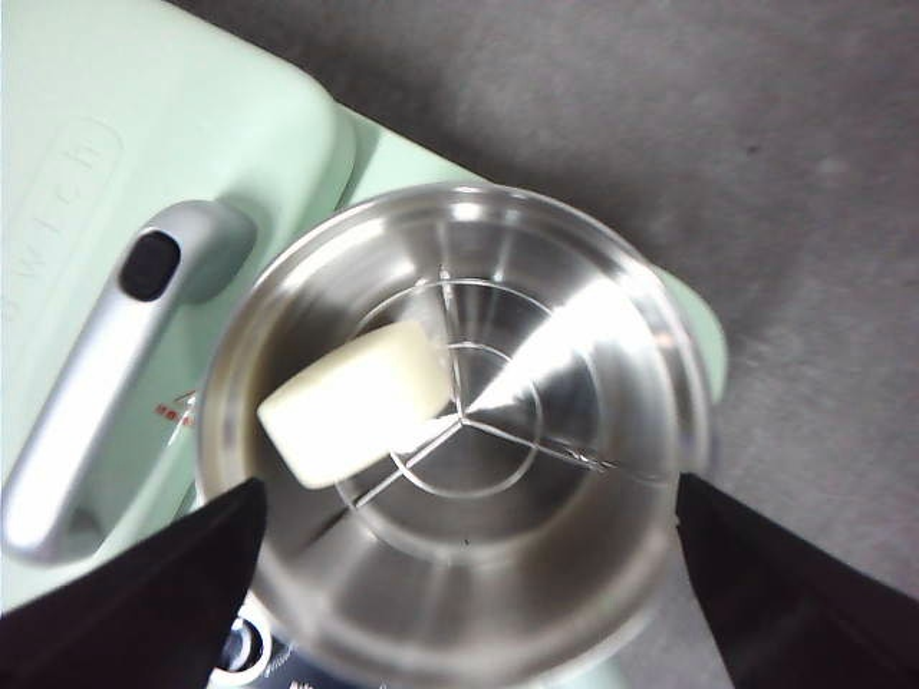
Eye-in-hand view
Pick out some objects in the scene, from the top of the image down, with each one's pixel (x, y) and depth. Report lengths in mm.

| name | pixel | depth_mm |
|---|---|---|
| light green stand mixer | [117, 114] | 245 |
| white block | [341, 415] | 204 |

